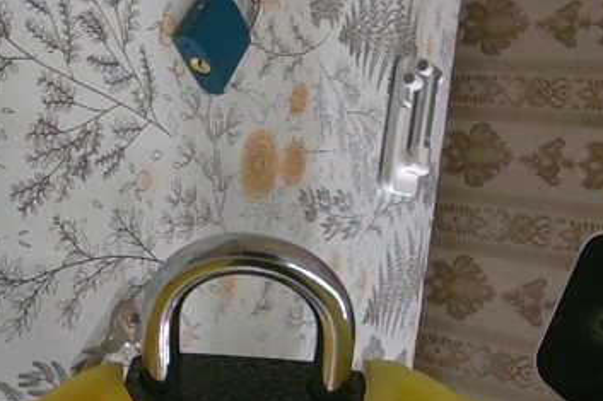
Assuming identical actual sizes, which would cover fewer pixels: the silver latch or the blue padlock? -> The silver latch
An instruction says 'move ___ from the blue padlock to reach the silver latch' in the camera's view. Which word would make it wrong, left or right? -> Left
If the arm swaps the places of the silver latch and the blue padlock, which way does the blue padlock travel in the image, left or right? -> Right
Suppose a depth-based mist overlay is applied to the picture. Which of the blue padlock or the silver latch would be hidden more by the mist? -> The silver latch
